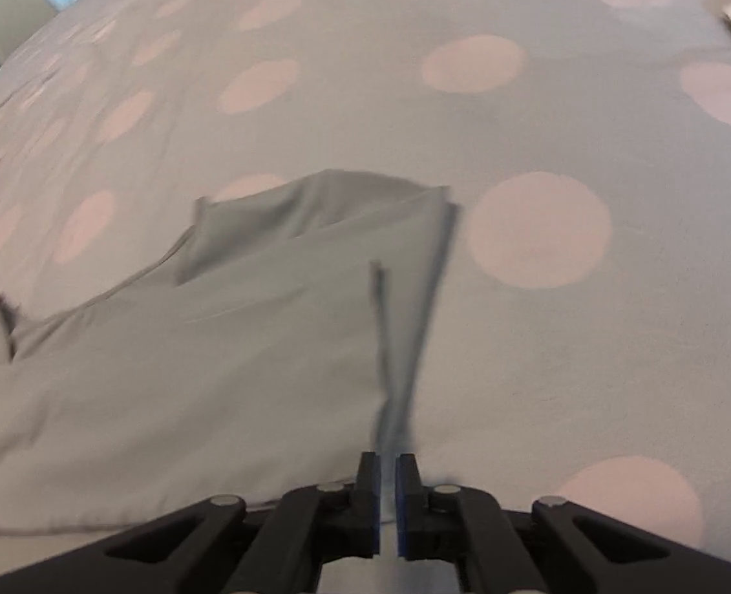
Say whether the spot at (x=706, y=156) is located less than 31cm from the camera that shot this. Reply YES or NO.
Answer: YES
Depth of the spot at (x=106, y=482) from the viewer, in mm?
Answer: Somewhere near 224mm.
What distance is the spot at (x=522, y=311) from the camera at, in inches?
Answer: It's about 8.1in away.
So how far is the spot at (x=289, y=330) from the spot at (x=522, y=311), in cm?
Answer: Somewhere around 10.8cm.
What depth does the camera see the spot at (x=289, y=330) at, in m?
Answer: Its depth is about 0.227m.
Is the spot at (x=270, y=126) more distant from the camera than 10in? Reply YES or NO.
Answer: YES
